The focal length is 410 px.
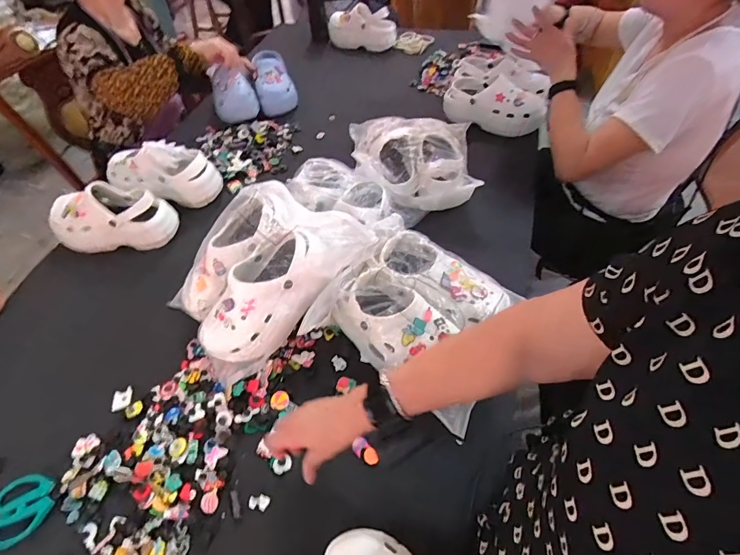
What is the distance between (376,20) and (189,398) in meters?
1.272

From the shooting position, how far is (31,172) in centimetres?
222.1

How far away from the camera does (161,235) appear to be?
864 millimetres

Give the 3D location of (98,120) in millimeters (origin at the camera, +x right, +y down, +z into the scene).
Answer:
(-791, -456, 1182)

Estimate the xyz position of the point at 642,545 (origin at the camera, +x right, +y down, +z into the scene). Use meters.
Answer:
(0.143, 0.141, 0.214)

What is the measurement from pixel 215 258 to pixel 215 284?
0.144ft

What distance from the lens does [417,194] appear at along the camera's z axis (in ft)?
2.776

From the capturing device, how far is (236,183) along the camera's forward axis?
965 mm

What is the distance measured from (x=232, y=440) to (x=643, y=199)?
1085 mm

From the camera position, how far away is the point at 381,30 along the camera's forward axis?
1.346 metres

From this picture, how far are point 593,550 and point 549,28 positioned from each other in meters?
1.136

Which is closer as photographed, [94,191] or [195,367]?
[195,367]

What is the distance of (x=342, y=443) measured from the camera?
0.490 meters

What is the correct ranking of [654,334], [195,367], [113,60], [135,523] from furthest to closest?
1. [113,60]
2. [195,367]
3. [135,523]
4. [654,334]

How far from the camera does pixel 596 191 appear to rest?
1048mm

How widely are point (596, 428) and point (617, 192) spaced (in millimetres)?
963

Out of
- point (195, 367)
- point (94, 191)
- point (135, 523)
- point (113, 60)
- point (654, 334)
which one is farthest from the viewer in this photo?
point (113, 60)

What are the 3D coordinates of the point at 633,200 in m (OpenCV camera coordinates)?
(0.671, -0.195, 1.035)

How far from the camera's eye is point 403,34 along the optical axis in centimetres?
140.5

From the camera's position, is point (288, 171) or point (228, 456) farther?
point (288, 171)

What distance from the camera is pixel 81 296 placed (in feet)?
2.564

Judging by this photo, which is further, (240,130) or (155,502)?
(240,130)

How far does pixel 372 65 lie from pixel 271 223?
2.883ft
